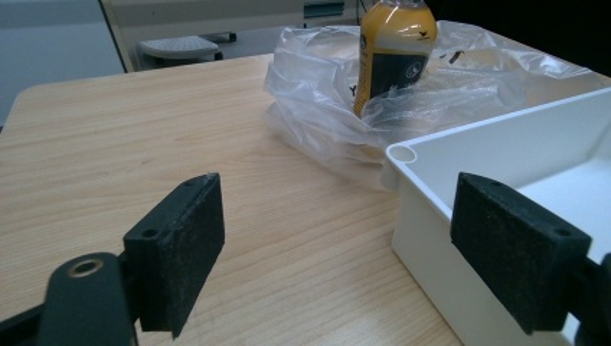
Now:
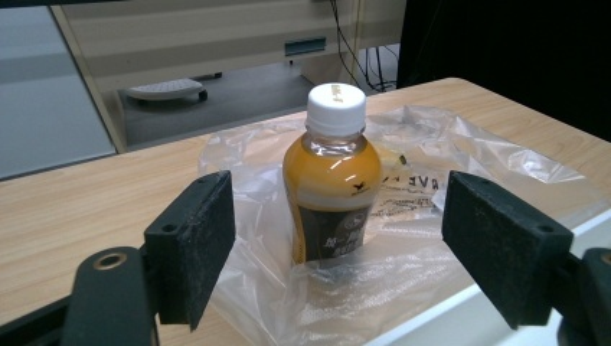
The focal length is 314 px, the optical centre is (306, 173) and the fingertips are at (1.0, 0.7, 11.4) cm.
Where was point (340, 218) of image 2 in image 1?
[404, 63]
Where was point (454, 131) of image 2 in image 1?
[482, 42]
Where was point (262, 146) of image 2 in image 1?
[319, 50]
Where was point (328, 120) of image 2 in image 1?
out of view
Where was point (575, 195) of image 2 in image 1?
[584, 85]
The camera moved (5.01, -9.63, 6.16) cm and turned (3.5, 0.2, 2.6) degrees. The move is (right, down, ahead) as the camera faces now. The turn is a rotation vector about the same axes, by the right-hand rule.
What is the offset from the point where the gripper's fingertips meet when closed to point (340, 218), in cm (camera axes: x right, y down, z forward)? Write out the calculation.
Match in image 1: (404, 63)
Lens distortion: small
Corrected for the turn = (404, 63) rotated by (-3.5, -0.2, -2.6) degrees = (396, 80)
Shift in y = 80 − 218 = -138 px
Pixels from centre = 80 − 173 = -93 px
Depth = (focal length × move down − pixels from centre × move ahead) / shift = (314 × (-9.63) − (-93) × 6.16) / (-138) = (-3023.82 − (-572.88)) / (-138) = -2450.94 / (-138) = 17.8 cm
Right of the camera = (x − centre x) × depth / focal length = (340 − 306) × 17.8 / 314 = 1.9 cm
Down from the camera = (y − centre y) × depth / focal length = (218 − 173) × 17.8 / 314 = 2.6 cm
From the fingertips = (right, down, depth) − fingertips = (1.9, 2.6, 17.8) − (1.0, 0.7, 11.4) = (0.9, 1.9, 6.4) cm
Between the fingers? no
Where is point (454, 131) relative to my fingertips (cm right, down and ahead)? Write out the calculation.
Match in image 1: (482, 42)
Lens distortion: small
Corrected for the turn = (482, 42) rotated by (-3.5, -0.2, -2.6) degrees = (471, 57)
Shift in y = 57 − 131 = -74 px
Pixels from centre = 57 − 173 = -116 px
Depth = (focal length × move down − pixels from centre × move ahead) / shift = (314 × (-9.63) − (-116) × 6.16) / (-74) = (-3023.82 − (-714.56)) / (-74) = -2309.26 / (-74) = 31.2 cm
Right of the camera ≈ 14.8 cm
Down from the camera ≈ -4.1 cm
From the fingertips = (right, down, depth) − fingertips = (14.8, -4.1, 31.2) − (1.0, 0.7, 11.4) = (13.8, -4.8, 19.8) cm
Between the fingers? no
